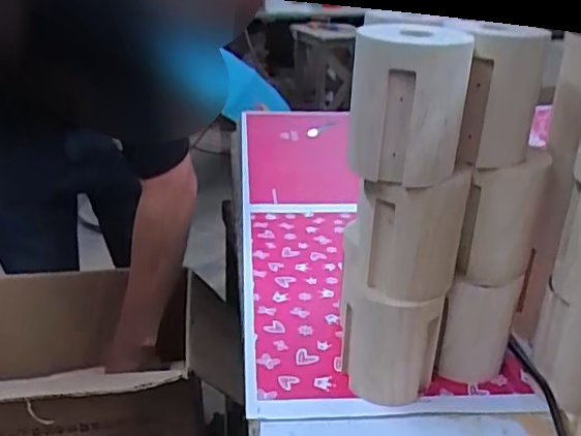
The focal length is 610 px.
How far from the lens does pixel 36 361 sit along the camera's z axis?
2.978ft

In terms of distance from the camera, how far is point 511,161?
50.0 cm

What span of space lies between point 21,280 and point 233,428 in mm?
589

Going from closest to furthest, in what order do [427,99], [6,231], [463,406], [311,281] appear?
1. [427,99]
2. [463,406]
3. [311,281]
4. [6,231]

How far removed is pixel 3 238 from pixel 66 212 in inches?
4.73

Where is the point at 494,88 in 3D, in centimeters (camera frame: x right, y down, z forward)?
(15.6, -9.9, 47.1)

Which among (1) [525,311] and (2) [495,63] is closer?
(2) [495,63]

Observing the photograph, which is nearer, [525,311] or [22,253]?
[525,311]

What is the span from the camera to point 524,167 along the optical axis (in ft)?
1.646

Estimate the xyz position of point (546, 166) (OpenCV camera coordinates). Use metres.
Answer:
(0.210, -0.042, 0.504)

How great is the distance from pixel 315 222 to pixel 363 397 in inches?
13.63

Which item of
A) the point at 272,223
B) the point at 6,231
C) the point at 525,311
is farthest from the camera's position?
the point at 6,231

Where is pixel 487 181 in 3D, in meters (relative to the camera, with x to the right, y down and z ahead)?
(0.160, -0.030, 0.500)

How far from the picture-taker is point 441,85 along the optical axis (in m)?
0.424

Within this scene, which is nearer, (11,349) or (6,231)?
(11,349)

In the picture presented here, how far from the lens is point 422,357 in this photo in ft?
1.696

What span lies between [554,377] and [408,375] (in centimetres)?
12.3

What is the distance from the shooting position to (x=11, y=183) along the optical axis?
1137 millimetres

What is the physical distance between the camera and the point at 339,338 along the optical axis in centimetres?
59.8

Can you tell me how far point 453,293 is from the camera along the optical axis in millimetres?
520

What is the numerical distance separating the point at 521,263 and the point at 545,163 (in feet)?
0.287

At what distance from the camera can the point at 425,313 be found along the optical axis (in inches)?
19.25

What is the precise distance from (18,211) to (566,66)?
3.157 feet
